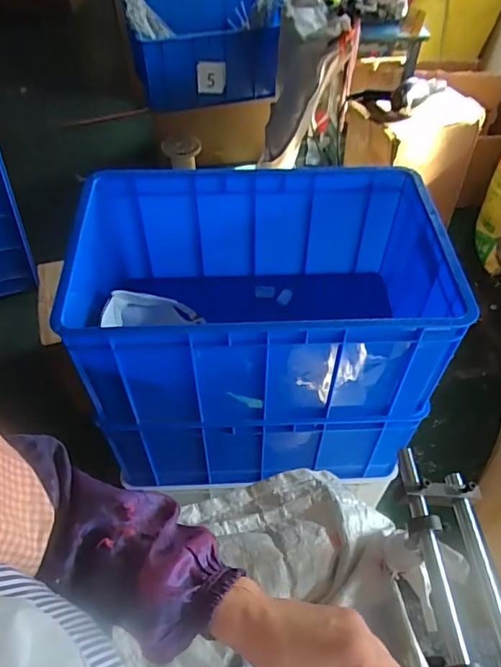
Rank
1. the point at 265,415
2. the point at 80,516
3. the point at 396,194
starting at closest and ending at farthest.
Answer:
1. the point at 80,516
2. the point at 265,415
3. the point at 396,194

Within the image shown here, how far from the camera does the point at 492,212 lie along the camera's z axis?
2.06 meters

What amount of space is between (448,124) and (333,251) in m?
0.77

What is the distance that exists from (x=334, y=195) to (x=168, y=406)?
0.54 metres

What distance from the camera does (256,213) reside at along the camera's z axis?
3.551ft

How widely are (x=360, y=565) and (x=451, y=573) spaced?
10.8 cm

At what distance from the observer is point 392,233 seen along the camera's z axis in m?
1.09

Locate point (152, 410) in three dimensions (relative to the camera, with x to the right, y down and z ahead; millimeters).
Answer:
(-169, 143, 855)

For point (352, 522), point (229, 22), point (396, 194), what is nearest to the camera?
point (352, 522)

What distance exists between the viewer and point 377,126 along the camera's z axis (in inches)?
67.50

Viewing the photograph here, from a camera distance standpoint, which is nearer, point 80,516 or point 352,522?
point 80,516

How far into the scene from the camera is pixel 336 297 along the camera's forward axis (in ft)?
3.95

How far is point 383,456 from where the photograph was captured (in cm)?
107.4

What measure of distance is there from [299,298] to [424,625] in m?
0.81

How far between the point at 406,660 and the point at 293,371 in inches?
17.60

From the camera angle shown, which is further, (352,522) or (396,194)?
(396,194)

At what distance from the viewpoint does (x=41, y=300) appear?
1.45 m

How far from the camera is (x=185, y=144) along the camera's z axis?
250.7cm

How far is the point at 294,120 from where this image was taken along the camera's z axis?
71.10 inches

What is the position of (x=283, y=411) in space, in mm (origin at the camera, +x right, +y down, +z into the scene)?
(59, 148, 869)

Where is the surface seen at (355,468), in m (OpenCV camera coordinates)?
(0.241, 0.317, 1.092)

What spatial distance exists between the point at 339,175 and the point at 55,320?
0.60 m

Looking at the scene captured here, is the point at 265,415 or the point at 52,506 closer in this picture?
the point at 52,506
